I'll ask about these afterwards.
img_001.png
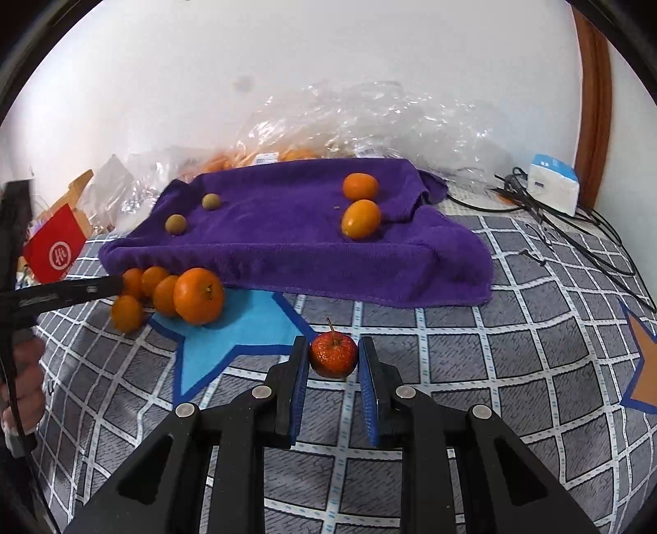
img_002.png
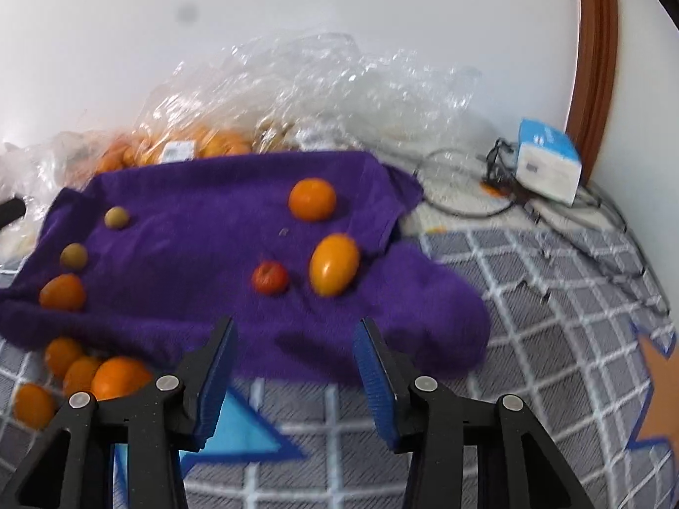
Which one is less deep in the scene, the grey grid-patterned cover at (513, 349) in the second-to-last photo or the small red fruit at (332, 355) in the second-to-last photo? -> small red fruit
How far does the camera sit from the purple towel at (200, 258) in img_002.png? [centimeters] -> 24.0
